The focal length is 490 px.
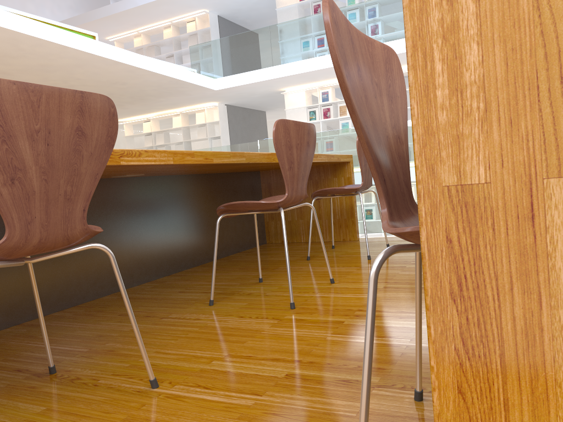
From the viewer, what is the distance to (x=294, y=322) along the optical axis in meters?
1.60

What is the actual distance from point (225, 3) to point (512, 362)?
11.1 metres

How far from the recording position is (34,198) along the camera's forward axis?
0.94 metres

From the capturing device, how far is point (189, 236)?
291cm

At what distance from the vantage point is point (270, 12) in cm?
1122

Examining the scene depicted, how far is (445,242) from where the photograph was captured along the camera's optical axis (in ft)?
0.88

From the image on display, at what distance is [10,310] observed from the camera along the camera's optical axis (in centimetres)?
189

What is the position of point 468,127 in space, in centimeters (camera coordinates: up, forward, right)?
(4, 26, 10)

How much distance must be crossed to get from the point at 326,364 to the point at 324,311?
19.3 inches

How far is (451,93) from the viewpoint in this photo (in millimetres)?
261

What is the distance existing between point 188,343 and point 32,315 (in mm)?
872

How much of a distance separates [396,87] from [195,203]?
7.29 feet

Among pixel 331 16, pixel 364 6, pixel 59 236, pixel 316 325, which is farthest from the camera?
pixel 364 6

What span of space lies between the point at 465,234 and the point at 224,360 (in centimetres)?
115

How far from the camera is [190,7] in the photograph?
1046 centimetres

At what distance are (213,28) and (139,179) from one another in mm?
9204

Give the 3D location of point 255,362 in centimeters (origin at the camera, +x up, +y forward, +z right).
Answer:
(-40, 127, -7)

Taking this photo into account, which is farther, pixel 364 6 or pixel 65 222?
pixel 364 6

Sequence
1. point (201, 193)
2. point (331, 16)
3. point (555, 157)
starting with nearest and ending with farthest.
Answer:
point (555, 157) < point (331, 16) < point (201, 193)

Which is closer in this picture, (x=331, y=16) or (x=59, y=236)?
(x=331, y=16)

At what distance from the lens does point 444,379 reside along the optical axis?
277 mm

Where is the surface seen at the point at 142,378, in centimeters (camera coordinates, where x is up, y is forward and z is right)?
(-42, 124, -35)
